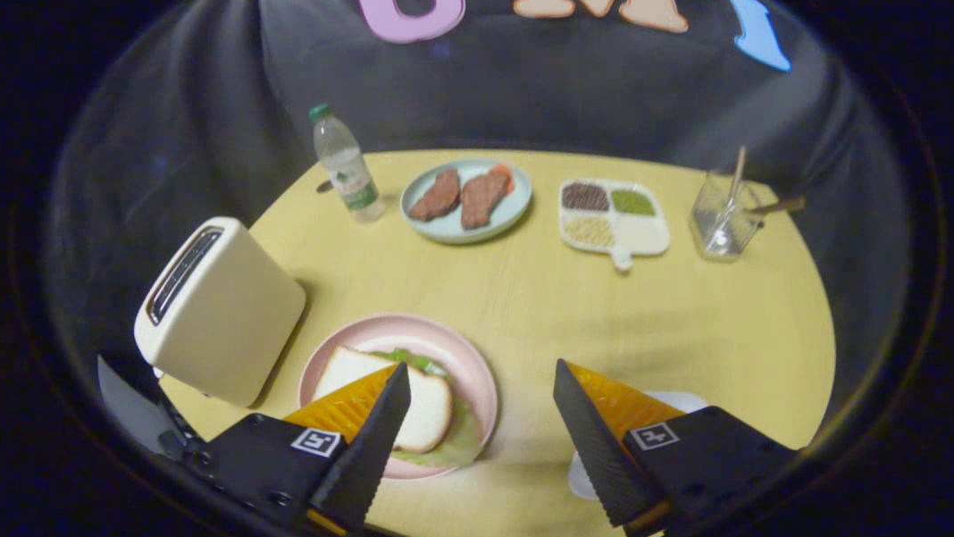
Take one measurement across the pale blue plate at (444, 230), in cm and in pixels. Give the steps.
Physical size: about 20.8 cm
Edge pixels: (400, 201), (529, 201)
Size in the image = 529 - 400 = 129 px
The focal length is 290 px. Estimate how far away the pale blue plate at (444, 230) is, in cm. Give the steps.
Distance = focal length * physical size / size in the image = 290 * 20.8 / 129 = 46.8 cm
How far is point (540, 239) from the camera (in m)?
0.41
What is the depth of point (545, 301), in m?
0.33
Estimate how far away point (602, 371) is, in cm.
26.7
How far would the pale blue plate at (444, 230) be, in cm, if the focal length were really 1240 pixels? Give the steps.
Distance = focal length * physical size / size in the image = 1240 * 20.8 / 129 = 199.9 cm
